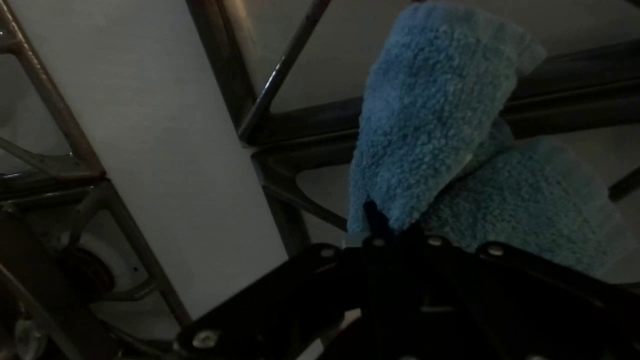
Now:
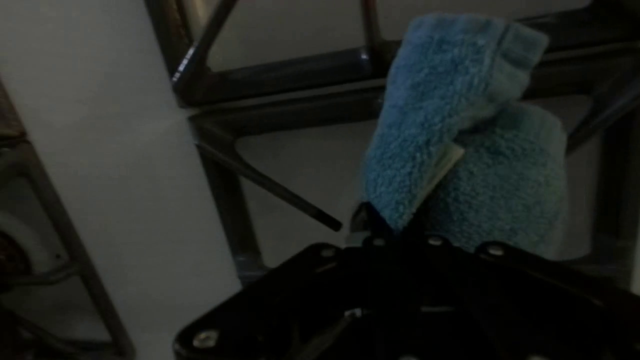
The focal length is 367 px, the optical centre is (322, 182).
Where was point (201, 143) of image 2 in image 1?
[267, 182]
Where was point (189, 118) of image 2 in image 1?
[252, 155]
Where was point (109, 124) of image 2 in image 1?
[178, 161]
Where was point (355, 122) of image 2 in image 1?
hidden
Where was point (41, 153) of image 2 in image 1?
[119, 187]
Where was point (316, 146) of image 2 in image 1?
hidden
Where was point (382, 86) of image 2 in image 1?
hidden
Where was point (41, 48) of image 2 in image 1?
[114, 97]
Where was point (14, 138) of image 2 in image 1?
[96, 177]
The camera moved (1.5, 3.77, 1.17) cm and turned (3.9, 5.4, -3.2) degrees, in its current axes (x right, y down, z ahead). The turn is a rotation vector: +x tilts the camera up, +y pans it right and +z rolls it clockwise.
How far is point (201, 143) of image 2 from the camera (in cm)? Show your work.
In image 1: (267, 182)
Lens distortion: small
With the camera's turn undone = (267, 182) rotated by (-3.9, -5.4, 3.2) degrees = (230, 203)
Shift in y = 203 - 143 = 60 px
Pixels from centre = 203 - 182 = 21 px
Depth = (focal length * move down - pixels from centre * move ahead) / shift = (367 * 3.77 - 21 * 1.17) / 60 = (1383.59 - 24.57) / 60 = 1359.02 / 60 = 22.7 cm
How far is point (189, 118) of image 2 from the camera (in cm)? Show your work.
In image 1: (252, 155)
Lens distortion: small
With the camera's turn undone = (252, 155) rotated by (-3.9, -5.4, 3.2) degrees = (217, 175)
Shift in y = 175 - 118 = 57 px
Pixels from centre = 175 - 182 = -7 px
Depth = (focal length * move down - pixels from centre * move ahead) / shift = (367 * 3.77 - (-7) * 1.17) / 57 = (1383.59 - (-8.19)) / 57 = 1391.78 / 57 = 24.4 cm
